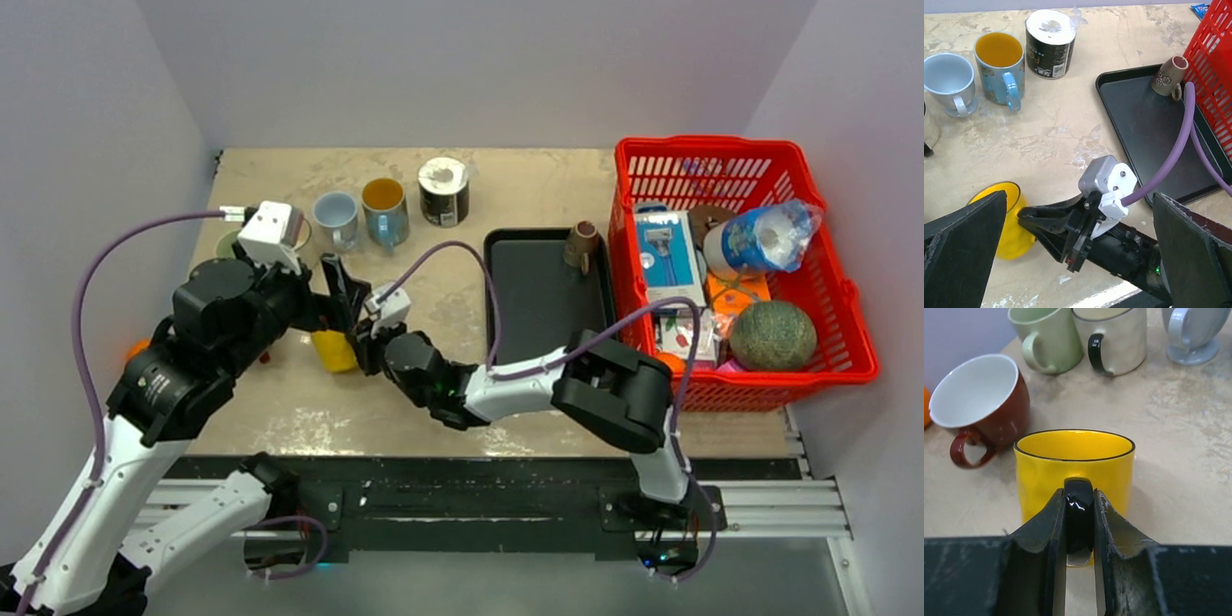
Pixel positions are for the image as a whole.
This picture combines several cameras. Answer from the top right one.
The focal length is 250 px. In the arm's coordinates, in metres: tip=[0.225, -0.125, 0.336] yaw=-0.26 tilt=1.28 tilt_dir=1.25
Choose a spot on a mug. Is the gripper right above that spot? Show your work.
Mug: at (1015, 237)
Going straight down, the gripper lands at: (1057, 229)
Gap right in the image ~ -0.048 m
Gap up in the image ~ 0.002 m
Image right, in the arm's axes = (cos(yaw), sin(yaw)) = (cos(-0.26), sin(-0.26)) = (0.966, -0.257)
Image up, in the arm's axes = (-sin(yaw), cos(yaw)) = (0.257, 0.966)
Move = gap right * image right + gap up * image up = -0.048 * (0.966, -0.257) + 0.002 * (0.257, 0.966) = (-0.046, 0.014) m
New position = tip + move = (0.225, -0.125) + (-0.046, 0.014) = (0.179, -0.111) m
Distance to move = sqrt((-0.046)**2 + 0.014**2) = 0.048 m
Lined up (within 0.02 m)? 0.048 >= 0.02, so no
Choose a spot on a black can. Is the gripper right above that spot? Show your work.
Black can: at (1049, 36)
Going straight down, the gripper lands at: (1057, 229)
Gap right in the image ~ -0.028 m
Gap up in the image ~ 0.373 m
Image right, in the arm's axes = (cos(yaw), sin(yaw)) = (cos(-0.26), sin(-0.26)) = (0.966, -0.257)
Image up, in the arm's axes = (-sin(yaw), cos(yaw)) = (0.257, 0.966)
Move = gap right * image right + gap up * image up = -0.028 * (0.966, -0.257) + 0.373 * (0.257, 0.966) = (0.069, 0.368) m
New position = tip + move = (0.225, -0.125) + (0.069, 0.368) = (0.294, 0.243) m
Distance to move = sqrt(0.069**2 + 0.368**2) = 0.374 m
Lined up (within 0.02 m)? 0.374 >= 0.02, so no
